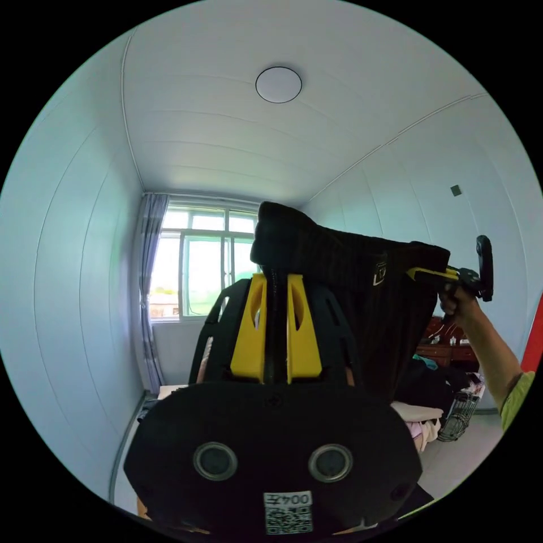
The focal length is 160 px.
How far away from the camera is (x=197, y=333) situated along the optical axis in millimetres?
2354

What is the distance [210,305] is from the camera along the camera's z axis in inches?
102.65
